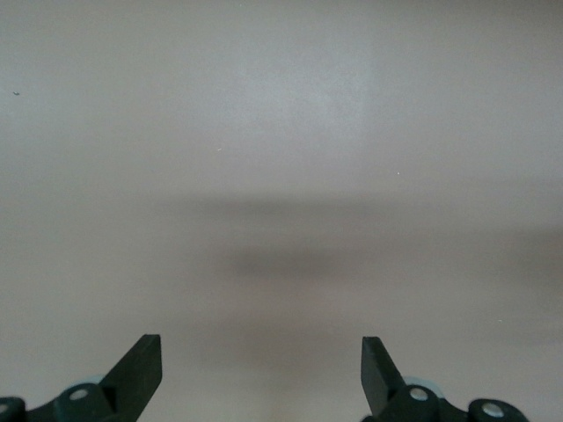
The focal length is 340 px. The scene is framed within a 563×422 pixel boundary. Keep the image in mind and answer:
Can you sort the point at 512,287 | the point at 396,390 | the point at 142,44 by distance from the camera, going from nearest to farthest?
the point at 396,390 → the point at 142,44 → the point at 512,287

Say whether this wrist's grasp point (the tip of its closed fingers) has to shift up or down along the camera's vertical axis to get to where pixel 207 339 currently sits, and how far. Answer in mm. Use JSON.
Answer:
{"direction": "down", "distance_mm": 155}

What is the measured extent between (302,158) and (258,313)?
0.268m

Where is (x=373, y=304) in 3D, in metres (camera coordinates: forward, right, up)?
(0.567, 0.149, -0.150)

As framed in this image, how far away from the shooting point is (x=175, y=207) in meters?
0.540

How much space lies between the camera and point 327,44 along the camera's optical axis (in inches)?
18.99

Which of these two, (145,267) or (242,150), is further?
(145,267)

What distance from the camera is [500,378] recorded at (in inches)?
23.26

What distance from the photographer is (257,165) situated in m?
0.523

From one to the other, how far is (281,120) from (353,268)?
0.260 meters

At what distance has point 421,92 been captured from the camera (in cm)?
49.3

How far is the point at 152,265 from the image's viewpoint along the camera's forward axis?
56.3 centimetres

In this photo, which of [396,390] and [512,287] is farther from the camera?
[512,287]

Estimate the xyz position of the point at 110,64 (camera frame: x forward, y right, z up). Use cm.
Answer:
(49.6, -25.5, 22.0)

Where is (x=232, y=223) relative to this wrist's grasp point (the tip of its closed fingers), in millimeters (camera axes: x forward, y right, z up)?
(379, -72, 48)

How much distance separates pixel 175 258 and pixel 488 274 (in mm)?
512

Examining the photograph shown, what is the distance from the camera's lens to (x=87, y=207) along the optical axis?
54.4 centimetres

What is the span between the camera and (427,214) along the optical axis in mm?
532

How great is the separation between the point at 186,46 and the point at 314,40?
184 millimetres

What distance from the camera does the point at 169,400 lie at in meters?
0.618

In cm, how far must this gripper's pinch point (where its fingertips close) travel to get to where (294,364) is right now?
47.6

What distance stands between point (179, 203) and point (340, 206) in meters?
0.253

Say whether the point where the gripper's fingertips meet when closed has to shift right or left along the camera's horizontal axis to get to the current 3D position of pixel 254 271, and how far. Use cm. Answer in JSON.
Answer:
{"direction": "left", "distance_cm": 3.8}

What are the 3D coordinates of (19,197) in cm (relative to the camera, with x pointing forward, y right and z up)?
(54.3, -42.5, 2.8)

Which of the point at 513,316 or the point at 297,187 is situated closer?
the point at 297,187

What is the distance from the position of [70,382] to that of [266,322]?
38.1cm

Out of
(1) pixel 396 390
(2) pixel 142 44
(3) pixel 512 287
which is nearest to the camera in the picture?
(1) pixel 396 390
